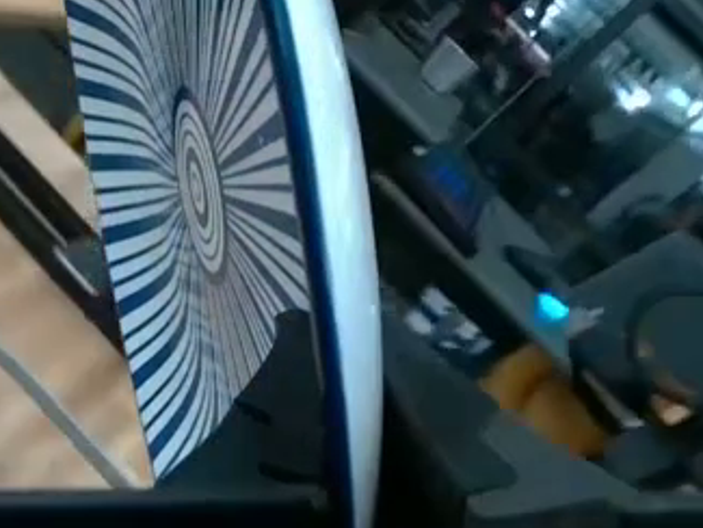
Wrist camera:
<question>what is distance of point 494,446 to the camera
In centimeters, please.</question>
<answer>7 centimeters or so.</answer>
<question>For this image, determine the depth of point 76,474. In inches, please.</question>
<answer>About 20 inches.</answer>
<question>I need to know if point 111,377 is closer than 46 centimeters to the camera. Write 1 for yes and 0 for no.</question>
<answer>0</answer>
